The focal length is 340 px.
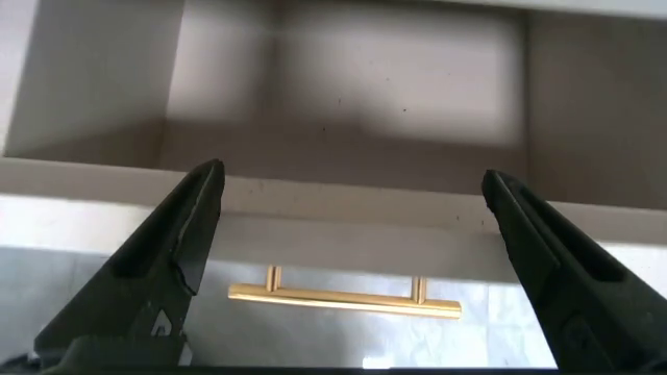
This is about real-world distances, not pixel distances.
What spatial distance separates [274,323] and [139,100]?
8.12 inches

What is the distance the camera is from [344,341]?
0.870 feet

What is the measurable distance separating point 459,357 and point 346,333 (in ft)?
0.29

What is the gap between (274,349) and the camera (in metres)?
0.27

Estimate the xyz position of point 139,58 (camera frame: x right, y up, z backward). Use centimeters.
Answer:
(-15.1, 10.0, -26.3)

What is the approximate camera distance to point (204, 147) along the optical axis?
29.8 centimetres

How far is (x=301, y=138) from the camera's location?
1.001 feet

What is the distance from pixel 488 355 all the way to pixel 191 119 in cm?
31.6

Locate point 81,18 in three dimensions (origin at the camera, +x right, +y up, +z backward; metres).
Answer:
(-0.161, 0.109, -0.217)

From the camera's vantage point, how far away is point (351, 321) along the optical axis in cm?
26.6

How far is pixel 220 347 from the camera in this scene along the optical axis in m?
0.27

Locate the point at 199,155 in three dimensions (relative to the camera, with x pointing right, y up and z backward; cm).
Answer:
(-11.5, 2.7, -29.5)

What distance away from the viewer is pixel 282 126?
306 mm

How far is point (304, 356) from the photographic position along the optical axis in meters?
0.26

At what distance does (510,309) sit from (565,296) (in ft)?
0.69

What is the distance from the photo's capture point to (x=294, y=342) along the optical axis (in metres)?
0.27

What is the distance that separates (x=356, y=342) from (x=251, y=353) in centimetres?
8.3

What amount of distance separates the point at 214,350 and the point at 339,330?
0.325ft
